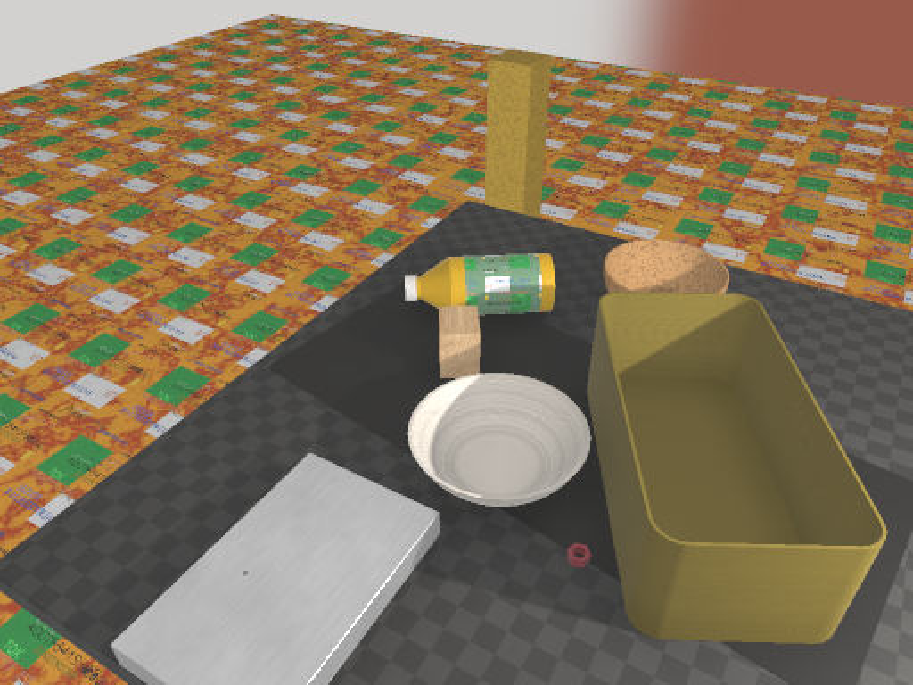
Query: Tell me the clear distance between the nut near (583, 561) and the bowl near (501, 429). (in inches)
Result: around 1.7 inches
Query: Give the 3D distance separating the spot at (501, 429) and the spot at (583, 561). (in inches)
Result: around 6.4 inches
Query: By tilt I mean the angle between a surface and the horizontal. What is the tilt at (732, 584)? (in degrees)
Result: around 90°
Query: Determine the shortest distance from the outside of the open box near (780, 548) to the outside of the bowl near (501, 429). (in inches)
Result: around 0.6 inches
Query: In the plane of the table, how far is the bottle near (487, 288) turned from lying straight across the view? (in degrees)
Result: around 4°
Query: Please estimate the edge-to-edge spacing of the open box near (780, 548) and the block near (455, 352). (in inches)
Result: around 4.4 inches
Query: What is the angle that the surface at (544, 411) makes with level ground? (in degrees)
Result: around 54°
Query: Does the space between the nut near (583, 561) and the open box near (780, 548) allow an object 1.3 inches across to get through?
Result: nope
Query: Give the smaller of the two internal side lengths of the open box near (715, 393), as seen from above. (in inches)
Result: around 5.8 inches
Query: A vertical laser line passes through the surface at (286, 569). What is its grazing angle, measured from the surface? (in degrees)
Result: around 90°
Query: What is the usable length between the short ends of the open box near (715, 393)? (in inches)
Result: around 11.5 inches
